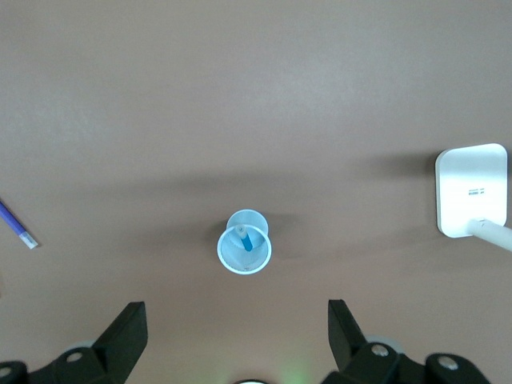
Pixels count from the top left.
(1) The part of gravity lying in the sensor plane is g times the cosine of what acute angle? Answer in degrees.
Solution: approx. 77°
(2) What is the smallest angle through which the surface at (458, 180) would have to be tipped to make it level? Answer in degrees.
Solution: approx. 3°
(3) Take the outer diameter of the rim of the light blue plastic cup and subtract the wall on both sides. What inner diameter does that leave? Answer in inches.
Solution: approx. 3.2 in
